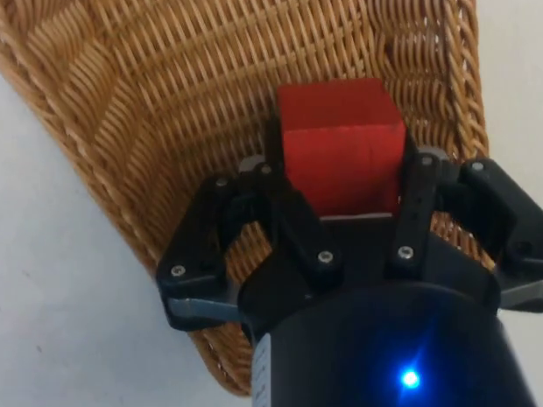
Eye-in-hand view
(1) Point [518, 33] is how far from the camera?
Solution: 310 millimetres
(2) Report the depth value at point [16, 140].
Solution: 293 millimetres
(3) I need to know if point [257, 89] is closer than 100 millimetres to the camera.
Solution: No
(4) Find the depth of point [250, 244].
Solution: 336 millimetres
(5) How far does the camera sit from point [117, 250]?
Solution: 345 millimetres
